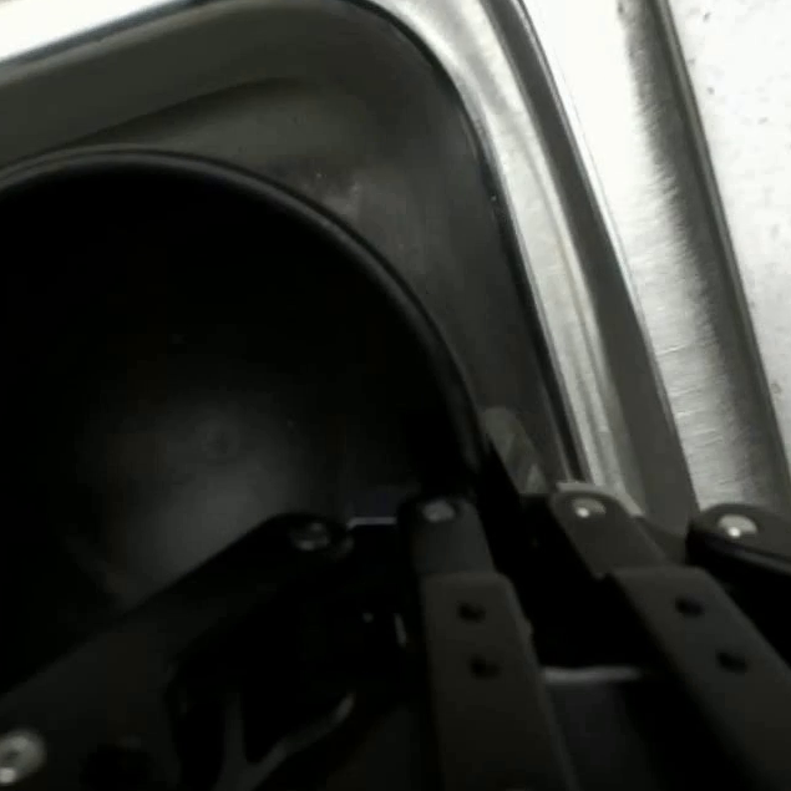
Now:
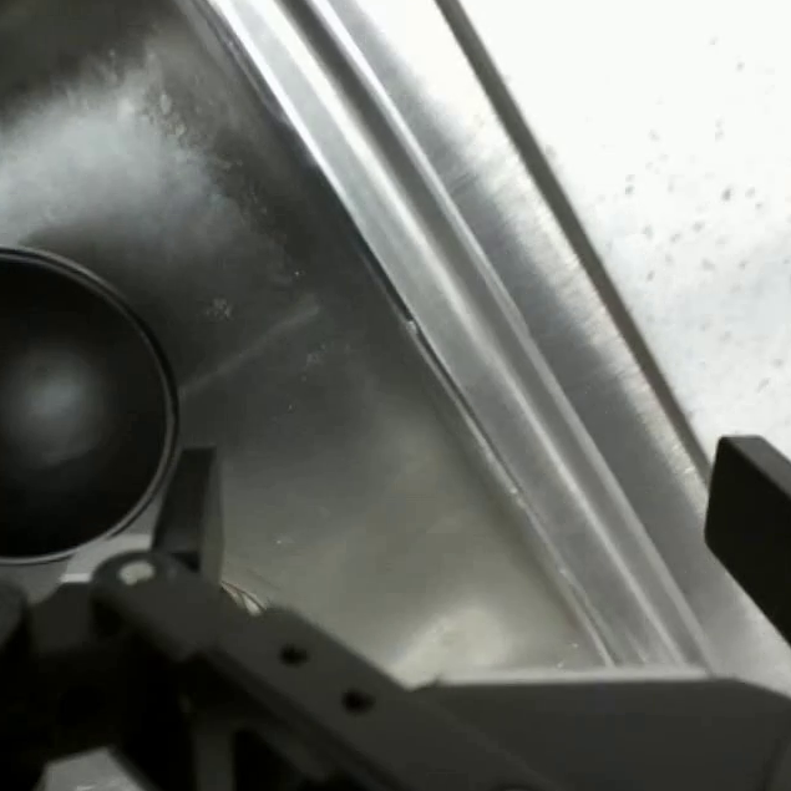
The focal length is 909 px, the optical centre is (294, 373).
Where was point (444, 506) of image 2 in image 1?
hidden
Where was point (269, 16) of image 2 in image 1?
[542, 171]
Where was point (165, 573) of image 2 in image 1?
on the gripper
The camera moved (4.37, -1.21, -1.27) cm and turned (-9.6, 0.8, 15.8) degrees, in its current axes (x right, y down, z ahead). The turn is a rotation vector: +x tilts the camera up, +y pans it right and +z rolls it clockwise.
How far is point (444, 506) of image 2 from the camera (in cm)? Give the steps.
Match in image 1: hidden, so can't triangulate
Depth by eye ≈ 40.4 cm
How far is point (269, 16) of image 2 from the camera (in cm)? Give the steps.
Match in image 1: (542, 171)
Lens distortion: small
With the camera's turn undone = (542, 171) rotated by (9.6, -0.8, -15.8) degrees = (453, -57)
Shift in x = 453 − 269 = 184 px
Pixels from centre = 453 − 294 = 159 px
Depth = (focal length × move right − pixels from centre × move ahead) ÷ shift = (909 × 4.37 − 159 × (-1.27)) ÷ 184 = (3972.33 − (-201.93)) ÷ 184 = 4174.26 ÷ 184 = 22.7 cm
